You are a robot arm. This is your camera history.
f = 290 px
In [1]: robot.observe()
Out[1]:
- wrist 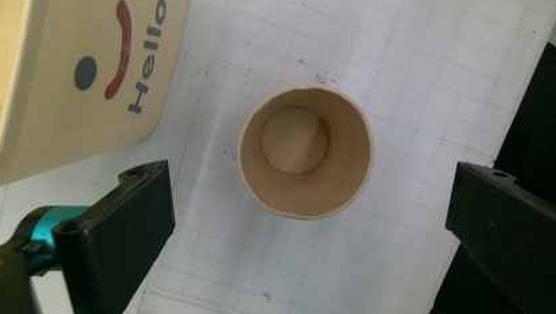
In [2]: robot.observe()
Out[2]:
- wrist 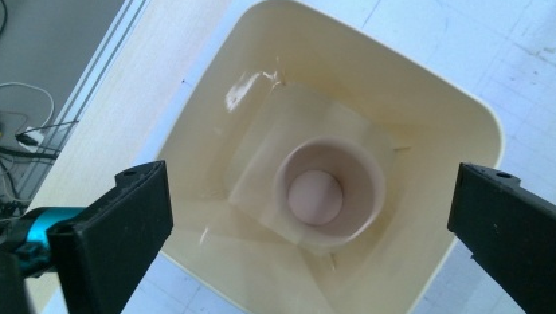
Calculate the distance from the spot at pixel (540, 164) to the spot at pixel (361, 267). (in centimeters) Roughly 20.1 cm
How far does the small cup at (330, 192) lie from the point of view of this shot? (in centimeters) Roughly 28.3 cm
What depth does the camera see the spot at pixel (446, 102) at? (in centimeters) Roughly 16.6 cm
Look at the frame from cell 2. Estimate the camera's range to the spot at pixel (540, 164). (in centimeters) Roughly 26.8 cm
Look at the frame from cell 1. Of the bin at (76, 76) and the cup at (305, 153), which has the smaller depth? The bin
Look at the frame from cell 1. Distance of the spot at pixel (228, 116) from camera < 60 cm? Yes
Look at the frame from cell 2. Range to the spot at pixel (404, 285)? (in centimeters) Roughly 16.4 cm
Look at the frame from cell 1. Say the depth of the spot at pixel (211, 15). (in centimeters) Roughly 21.7 cm
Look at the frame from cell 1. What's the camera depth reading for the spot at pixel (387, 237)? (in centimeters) Roughly 24.7 cm
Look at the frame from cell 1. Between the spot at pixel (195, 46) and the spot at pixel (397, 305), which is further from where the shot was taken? The spot at pixel (397, 305)
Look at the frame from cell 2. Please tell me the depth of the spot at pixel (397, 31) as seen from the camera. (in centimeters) Roughly 28.1 cm
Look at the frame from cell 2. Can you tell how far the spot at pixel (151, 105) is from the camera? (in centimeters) Roughly 31.4 cm
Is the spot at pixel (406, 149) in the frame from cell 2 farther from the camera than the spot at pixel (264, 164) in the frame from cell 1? Yes
